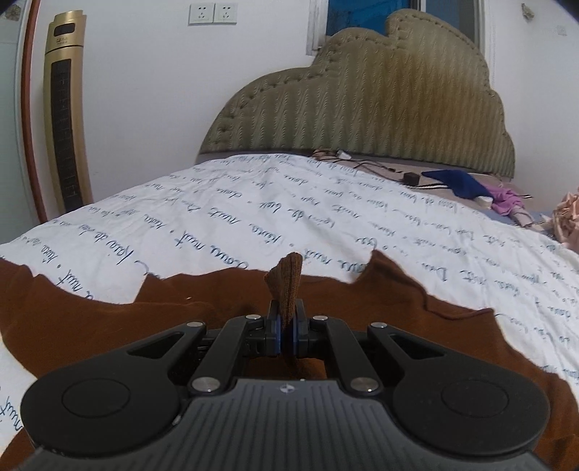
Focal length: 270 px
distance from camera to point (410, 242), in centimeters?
It's roughly 36.0 cm from the lens.
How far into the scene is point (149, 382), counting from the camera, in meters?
Point (149, 382) sits about 0.052 m away.
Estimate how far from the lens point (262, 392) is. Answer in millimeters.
54 mm or so.
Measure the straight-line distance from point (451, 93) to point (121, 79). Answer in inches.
It comes to 56.7 in.
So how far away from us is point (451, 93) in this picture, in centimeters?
Close to 100.6 cm.
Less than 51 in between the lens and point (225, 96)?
Yep.
